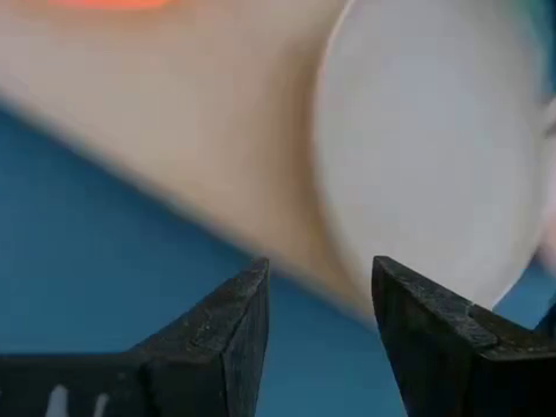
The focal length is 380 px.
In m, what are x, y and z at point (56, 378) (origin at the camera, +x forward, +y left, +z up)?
(0.035, 0.020, -0.016)

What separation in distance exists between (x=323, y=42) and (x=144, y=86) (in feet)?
0.314

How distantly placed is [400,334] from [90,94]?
131mm

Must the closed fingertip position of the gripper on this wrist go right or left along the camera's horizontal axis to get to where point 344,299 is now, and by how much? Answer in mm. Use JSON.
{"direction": "right", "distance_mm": 23}

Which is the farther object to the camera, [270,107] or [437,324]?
[270,107]

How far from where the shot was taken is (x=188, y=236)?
192 mm

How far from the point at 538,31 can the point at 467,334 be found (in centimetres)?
43.9

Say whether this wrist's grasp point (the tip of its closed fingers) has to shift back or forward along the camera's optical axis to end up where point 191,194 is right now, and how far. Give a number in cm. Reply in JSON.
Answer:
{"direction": "forward", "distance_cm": 5.0}

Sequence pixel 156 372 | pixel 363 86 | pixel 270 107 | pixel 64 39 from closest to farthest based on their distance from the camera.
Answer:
pixel 156 372, pixel 64 39, pixel 270 107, pixel 363 86

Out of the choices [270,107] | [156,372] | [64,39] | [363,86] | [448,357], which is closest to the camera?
[156,372]

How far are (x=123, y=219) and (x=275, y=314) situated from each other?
0.098 metres

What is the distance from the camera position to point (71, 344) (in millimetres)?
169

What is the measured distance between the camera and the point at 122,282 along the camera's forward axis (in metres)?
0.179

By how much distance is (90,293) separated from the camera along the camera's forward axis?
172mm

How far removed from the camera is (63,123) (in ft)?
0.446

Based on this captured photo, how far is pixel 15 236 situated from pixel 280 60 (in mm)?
140

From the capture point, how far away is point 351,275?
0.205 meters

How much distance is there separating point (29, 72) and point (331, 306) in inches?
7.56

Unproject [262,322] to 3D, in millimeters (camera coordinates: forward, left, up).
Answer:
(90, 4, -27)

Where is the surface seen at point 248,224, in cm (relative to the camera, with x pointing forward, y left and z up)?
(17.4, 1.3, -0.7)

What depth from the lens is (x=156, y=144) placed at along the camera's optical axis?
15.1cm

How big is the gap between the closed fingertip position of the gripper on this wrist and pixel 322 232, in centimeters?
8.7

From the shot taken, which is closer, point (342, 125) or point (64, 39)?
point (64, 39)

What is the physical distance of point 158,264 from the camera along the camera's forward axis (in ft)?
0.610

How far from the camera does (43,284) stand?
0.164m

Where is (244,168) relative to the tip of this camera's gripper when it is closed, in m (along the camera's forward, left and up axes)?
(0.063, 0.029, 0.038)

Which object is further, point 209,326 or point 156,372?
point 209,326
